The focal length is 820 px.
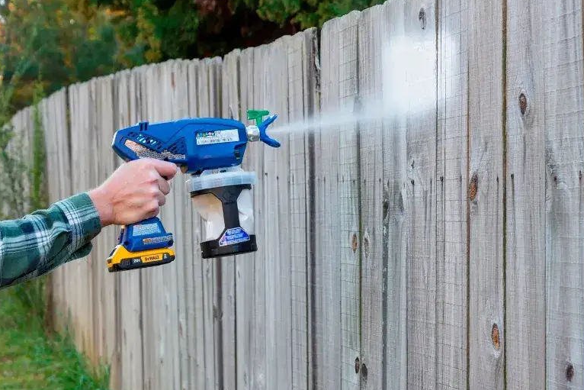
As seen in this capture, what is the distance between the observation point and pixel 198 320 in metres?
4.08

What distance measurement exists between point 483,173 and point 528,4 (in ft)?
1.40

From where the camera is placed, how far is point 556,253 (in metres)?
1.88

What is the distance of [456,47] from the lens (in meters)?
2.20

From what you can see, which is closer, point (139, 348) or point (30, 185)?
point (139, 348)

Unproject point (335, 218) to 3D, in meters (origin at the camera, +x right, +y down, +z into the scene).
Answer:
(0.15, 0.08, 2.80)

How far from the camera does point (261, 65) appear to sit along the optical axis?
342 cm

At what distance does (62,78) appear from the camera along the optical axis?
63.9ft

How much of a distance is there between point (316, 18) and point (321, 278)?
3.50m

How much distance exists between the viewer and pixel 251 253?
3.50 meters

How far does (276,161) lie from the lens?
327 cm

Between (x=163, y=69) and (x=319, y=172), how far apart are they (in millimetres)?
1969

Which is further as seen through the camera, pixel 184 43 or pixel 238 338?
pixel 184 43

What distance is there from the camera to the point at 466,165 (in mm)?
2164

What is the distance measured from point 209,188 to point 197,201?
0.08m

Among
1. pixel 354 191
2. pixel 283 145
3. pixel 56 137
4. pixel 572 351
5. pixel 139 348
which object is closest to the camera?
pixel 572 351

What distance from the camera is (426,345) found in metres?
2.31

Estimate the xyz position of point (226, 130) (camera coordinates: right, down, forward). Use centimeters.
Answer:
(-22, -22, 272)

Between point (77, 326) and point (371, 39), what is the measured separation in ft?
17.6

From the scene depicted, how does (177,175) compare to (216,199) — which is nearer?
(216,199)

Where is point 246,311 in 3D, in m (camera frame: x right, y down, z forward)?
(-0.20, 0.50, 3.52)

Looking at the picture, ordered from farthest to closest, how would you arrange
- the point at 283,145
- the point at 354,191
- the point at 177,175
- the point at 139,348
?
the point at 139,348 → the point at 177,175 → the point at 283,145 → the point at 354,191

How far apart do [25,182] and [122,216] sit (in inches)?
278
